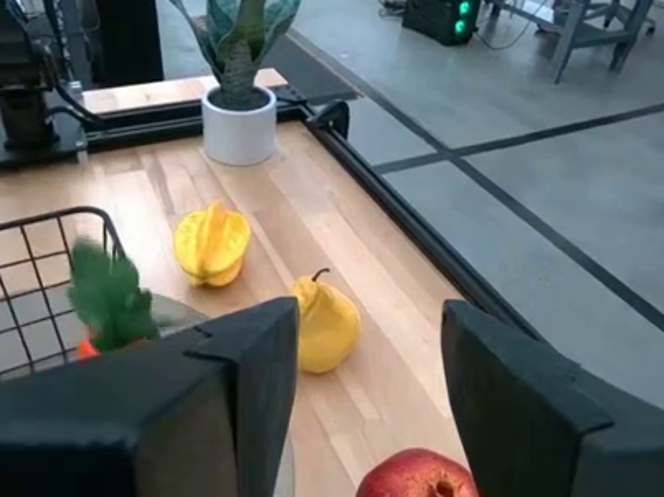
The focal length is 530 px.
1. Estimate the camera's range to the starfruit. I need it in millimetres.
Around 497 mm.
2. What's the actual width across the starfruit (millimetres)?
Probably around 77 mm.
